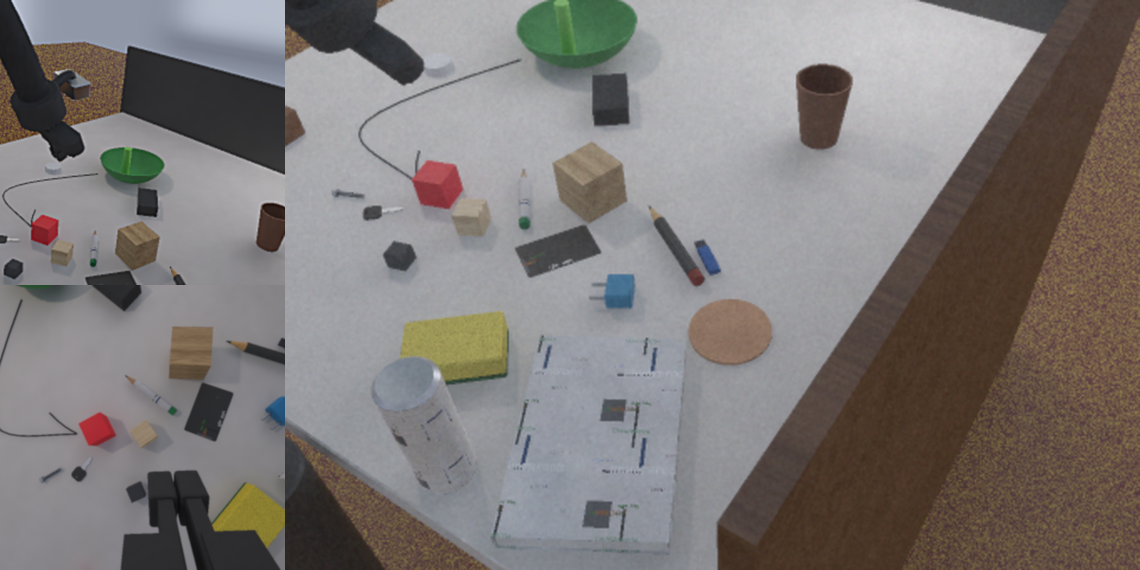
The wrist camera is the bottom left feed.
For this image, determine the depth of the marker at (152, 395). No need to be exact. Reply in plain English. That's 33 centimetres.
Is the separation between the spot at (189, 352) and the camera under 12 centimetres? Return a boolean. False
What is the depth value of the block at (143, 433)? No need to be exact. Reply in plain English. Roughly 31 centimetres.
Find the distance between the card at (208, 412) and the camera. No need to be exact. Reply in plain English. Maybe 33 centimetres.
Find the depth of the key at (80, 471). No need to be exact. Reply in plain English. Its depth is about 34 centimetres.
